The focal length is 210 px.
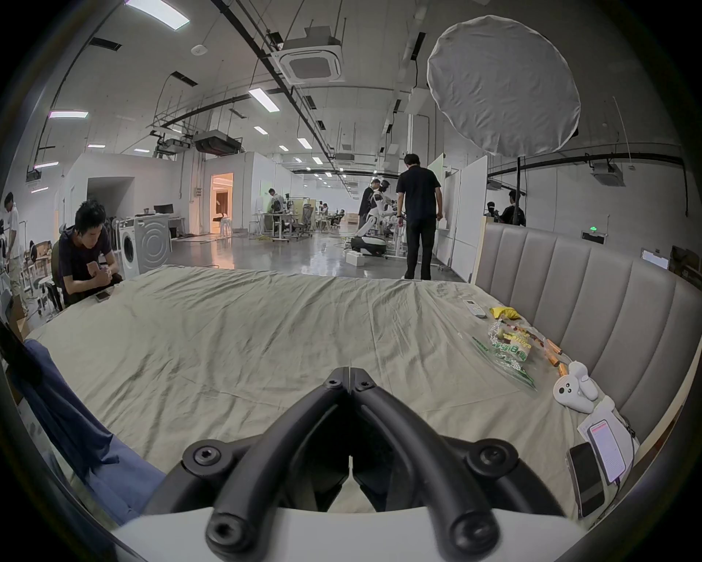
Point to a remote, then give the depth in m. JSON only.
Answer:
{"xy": [474, 307], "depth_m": 0.701}

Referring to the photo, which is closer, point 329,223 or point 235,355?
point 235,355

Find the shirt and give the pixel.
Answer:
[76, 436]

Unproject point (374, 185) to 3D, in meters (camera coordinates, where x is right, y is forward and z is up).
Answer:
(0.479, 3.906, 1.943)

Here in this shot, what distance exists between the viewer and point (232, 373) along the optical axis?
0.344 meters

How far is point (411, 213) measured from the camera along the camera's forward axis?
7.511ft

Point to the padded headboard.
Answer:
[569,303]

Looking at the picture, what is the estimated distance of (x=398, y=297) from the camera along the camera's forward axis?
802 millimetres

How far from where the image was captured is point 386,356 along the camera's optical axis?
0.452 meters

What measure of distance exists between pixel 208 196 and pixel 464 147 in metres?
8.962

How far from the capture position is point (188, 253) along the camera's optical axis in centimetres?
380.0

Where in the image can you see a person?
[85, 254]

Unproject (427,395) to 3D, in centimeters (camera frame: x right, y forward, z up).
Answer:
(14.3, 33.8, -21.5)

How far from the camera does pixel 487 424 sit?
0.252m

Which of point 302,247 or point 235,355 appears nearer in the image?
point 235,355

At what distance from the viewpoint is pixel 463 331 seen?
22.04 inches

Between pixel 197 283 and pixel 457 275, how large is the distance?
132.21 inches

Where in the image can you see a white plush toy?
(574, 385)

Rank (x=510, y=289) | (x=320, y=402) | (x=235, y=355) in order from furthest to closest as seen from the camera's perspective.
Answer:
1. (x=510, y=289)
2. (x=235, y=355)
3. (x=320, y=402)

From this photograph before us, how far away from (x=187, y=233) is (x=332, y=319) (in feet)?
25.537

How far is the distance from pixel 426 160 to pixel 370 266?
4.133 metres

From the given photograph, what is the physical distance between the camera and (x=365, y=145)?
271.50 inches
